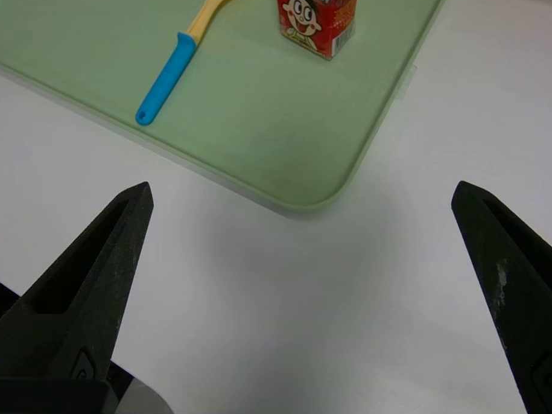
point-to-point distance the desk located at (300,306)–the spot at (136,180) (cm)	15
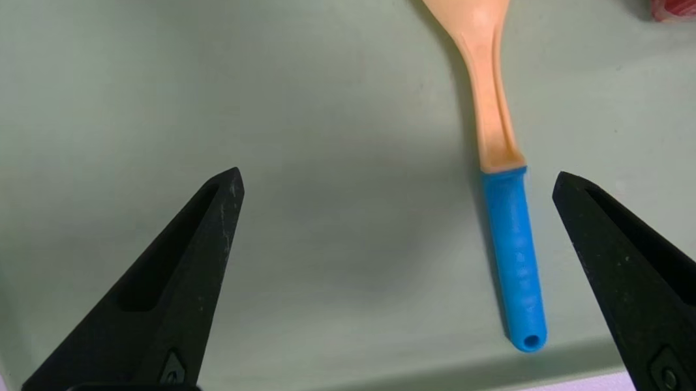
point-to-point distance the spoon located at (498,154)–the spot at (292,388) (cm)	13
